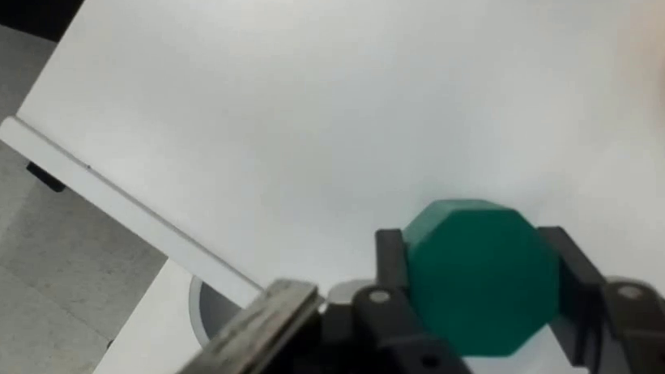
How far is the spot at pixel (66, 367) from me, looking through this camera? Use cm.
109.8 centimetres

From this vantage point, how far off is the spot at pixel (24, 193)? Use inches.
43.0 inches

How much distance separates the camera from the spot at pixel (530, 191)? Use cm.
19.6 centimetres

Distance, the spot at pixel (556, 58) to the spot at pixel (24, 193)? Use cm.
109.3 centimetres

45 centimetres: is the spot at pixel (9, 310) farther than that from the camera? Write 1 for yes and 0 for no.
1

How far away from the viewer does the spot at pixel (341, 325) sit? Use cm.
12.3 centimetres

